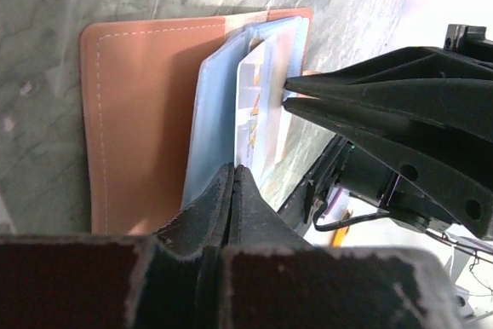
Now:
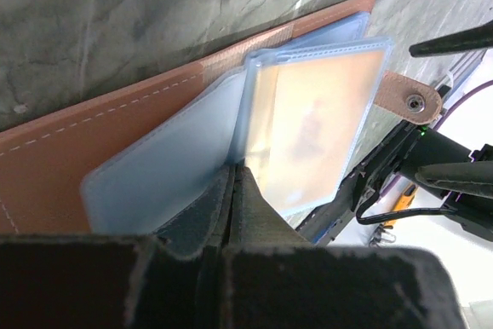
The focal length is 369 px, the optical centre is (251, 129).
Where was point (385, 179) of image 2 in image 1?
[329, 189]
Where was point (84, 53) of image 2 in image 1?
[155, 5]
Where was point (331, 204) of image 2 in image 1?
[288, 212]
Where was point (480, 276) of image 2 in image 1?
hidden
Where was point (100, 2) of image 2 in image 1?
out of view
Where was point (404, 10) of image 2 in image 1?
[330, 28]
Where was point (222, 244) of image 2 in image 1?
on the gripper
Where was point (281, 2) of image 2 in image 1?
out of view
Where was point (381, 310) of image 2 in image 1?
on the gripper
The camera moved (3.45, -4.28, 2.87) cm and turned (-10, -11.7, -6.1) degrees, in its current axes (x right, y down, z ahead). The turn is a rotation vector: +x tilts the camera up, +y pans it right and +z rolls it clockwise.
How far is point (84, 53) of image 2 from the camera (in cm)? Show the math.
In image 1: (155, 5)
Lens distortion: small
With the camera's turn undone = (155, 5) rotated by (10, 11.7, 6.1) degrees = (246, -73)
Parallax in x = 246 - 84 = 162 px
Pixels from centre = 246 - 251 = -5 px
Depth = (focal length * move right - pixels from centre * move ahead) / parallax = (369 * 3.45 - (-5) * 2.87) / 162 = (1273.05 - (-14.35)) / 162 = 1287.4 / 162 = 7.9 cm
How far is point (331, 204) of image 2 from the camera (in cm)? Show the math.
In image 1: (288, 212)
Lens distortion: small
With the camera's turn undone = (288, 212) rotated by (10, 11.7, 6.1) degrees = (359, 156)
Parallax in y = 156 - 204 = -48 px
Pixels from centre = 156 - 129 = 27 px
Depth = (focal length * move down - pixels from centre * move ahead) / parallax = (369 * (-4.28) - 27 * 2.87) / (-48) = (-1579.32 - 77.49) / (-48) = -1656.81 / (-48) = 34.5 cm
